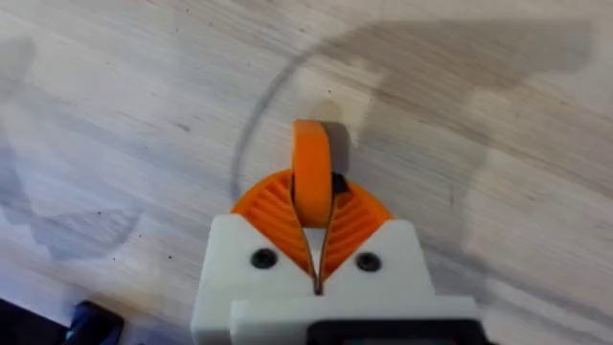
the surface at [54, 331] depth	34 cm
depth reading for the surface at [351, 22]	22 cm
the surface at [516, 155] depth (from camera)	24 cm
